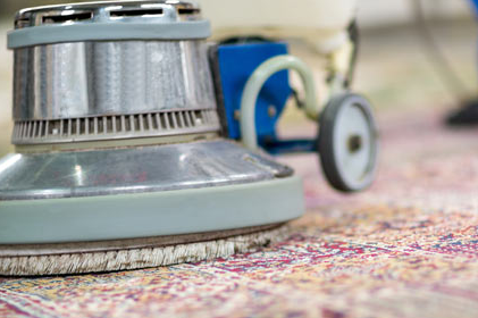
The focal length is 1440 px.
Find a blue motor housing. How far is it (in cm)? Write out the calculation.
Position in the image: (235, 85)
Edges: (242, 43), (265, 148)
Apparent size = √((265 - 242)² + (148 - 43)²) = 107 px
True size ≈ 14.1 cm
Depth = focal length × true size / apparent size = 1440 × 14.1 / 107 = 189.8 cm
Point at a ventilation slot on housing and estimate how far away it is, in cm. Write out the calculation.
Position in the image: (116, 127)
Edges: (11, 136), (218, 120)
Apparent size = √((218 - 11)² + (136 - 120)²) = 208 px
True size ≈ 25.5 cm
Depth = focal length × true size / apparent size = 1440 × 25.5 / 208 = 176.5 cm
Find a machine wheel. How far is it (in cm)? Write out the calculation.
Position in the image: (347, 142)
Edges: (346, 92), (350, 191)
Apparent size = √((350 - 346)² + (191 - 92)²) = 99 px
True size ≈ 13.2 cm
Depth = focal length × true size / apparent size = 1440 × 13.2 / 99 = 192.0 cm
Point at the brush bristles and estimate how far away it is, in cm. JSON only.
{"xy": [117, 257], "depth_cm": 172.3}
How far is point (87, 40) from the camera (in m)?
1.74
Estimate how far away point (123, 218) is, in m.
1.69
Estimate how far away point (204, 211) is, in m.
1.72
